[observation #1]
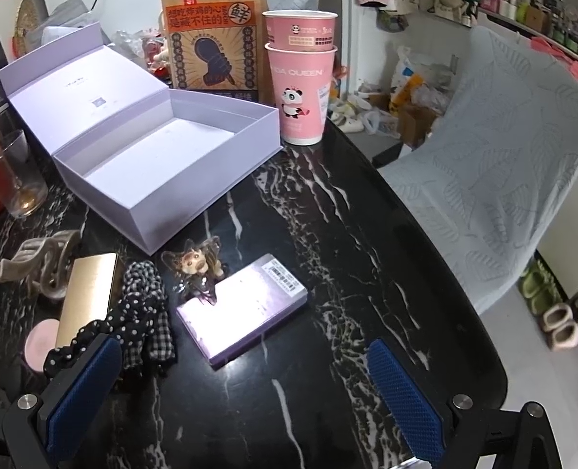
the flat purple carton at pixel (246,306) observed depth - 21cm
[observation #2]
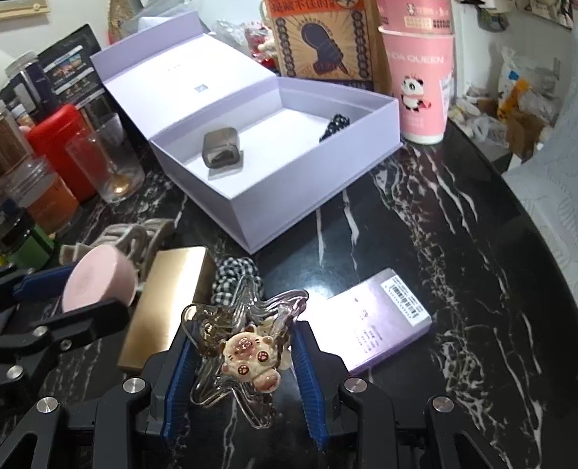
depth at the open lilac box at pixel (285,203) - 25cm
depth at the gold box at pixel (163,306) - 18cm
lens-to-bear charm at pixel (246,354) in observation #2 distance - 9cm
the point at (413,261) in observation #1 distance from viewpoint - 26cm
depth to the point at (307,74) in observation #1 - 31cm
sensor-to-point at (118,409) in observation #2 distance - 6cm
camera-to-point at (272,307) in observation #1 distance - 21cm
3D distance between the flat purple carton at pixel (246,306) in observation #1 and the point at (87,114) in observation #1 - 37cm
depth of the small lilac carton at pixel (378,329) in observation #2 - 17cm
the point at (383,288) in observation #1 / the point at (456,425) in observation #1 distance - 19cm
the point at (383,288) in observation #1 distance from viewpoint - 24cm
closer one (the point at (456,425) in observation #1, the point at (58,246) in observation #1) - the point at (456,425) in observation #1
